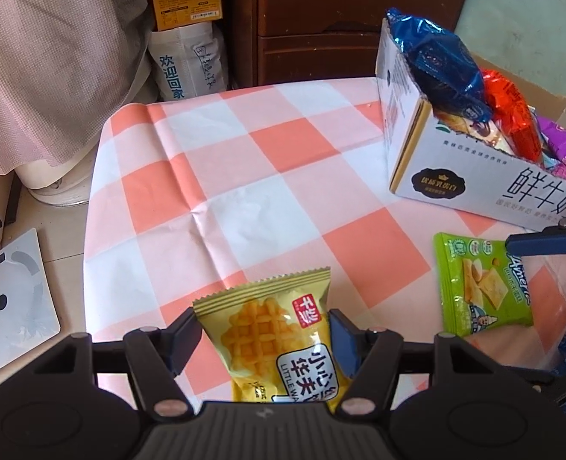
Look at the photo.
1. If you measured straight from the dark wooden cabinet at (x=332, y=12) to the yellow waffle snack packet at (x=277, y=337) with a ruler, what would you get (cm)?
52.2 cm
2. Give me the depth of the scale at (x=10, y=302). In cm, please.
I'd estimate 43.5 cm.
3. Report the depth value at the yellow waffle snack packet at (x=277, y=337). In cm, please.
Around 13.5 cm.
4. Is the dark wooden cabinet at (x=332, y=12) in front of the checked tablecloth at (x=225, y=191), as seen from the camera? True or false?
False.
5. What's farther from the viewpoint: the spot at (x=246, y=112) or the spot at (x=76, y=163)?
The spot at (x=76, y=163), I'd say.
